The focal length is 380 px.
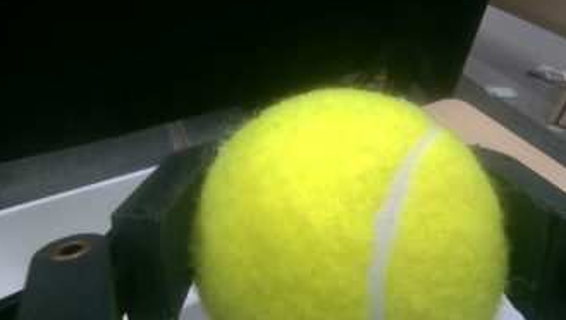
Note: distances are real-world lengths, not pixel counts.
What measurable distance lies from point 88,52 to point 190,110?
368 millimetres

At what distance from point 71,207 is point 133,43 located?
0.93 meters

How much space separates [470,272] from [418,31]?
1.44 metres

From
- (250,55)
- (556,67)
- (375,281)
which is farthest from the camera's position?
(556,67)

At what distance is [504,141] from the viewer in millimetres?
434

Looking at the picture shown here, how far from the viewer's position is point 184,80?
1.19 meters

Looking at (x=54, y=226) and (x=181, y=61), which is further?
(x=181, y=61)

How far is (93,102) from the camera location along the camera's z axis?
1119 millimetres

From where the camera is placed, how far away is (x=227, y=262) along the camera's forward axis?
69mm

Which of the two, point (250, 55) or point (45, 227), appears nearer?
point (45, 227)

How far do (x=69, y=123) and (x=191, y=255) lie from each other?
1231 millimetres

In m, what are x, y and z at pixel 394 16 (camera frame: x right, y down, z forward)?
(0.407, -0.522, 1.312)

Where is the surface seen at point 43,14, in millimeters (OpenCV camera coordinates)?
(-572, -350, 908)

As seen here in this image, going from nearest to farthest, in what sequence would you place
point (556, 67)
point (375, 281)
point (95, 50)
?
1. point (375, 281)
2. point (95, 50)
3. point (556, 67)

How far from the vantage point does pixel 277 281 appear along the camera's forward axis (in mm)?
64

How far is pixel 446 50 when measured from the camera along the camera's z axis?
4.231ft

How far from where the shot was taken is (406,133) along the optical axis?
0.07 metres

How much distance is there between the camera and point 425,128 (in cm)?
7.3

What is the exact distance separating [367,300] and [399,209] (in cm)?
1.6

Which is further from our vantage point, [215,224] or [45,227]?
[45,227]

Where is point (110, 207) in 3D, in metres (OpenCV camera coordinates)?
(-0.103, 0.028, 0.232)

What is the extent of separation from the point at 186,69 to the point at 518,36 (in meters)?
2.02

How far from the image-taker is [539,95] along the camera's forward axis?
5.477ft
